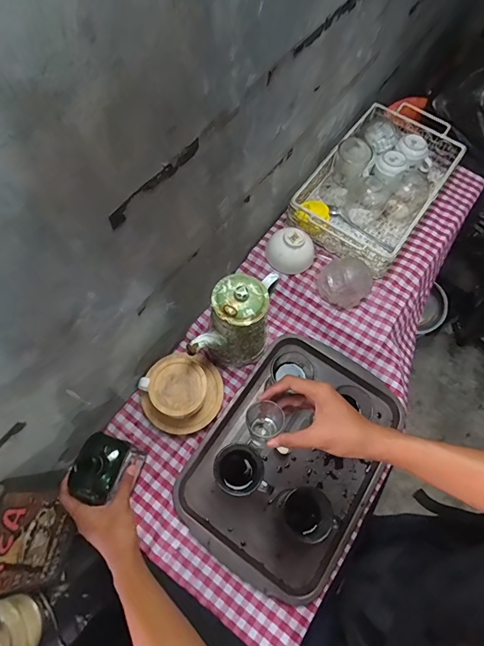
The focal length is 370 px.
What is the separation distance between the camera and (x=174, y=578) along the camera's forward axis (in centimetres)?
60.7

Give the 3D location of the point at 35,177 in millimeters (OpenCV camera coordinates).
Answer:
(-158, -112, 280)

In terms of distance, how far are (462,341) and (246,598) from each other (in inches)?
56.62

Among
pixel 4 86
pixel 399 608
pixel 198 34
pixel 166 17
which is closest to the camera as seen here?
pixel 4 86

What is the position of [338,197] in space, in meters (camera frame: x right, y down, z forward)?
(0.246, -0.320, 0.933)

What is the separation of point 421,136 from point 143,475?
39.68 inches

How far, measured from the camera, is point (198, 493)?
0.665m

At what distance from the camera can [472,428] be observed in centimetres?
149.0

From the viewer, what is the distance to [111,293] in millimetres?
467

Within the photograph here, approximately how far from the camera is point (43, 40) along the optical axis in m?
0.229

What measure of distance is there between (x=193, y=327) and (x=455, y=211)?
71.4 centimetres

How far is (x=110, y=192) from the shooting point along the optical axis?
1.161 feet

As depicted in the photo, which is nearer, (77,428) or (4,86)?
(4,86)

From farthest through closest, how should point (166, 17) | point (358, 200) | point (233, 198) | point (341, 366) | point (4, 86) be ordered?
point (358, 200) → point (341, 366) → point (233, 198) → point (166, 17) → point (4, 86)

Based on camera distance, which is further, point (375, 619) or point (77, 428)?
point (77, 428)

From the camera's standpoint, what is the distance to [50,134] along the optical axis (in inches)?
10.64

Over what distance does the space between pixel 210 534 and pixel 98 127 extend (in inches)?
24.61

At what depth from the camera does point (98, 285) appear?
43.3 centimetres

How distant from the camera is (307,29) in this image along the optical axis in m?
0.507

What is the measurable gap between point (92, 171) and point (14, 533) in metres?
0.500

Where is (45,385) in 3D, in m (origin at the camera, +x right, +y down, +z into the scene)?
(-0.246, 0.078, 0.456)

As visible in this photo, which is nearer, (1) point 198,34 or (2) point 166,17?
(2) point 166,17

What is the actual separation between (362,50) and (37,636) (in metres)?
1.149
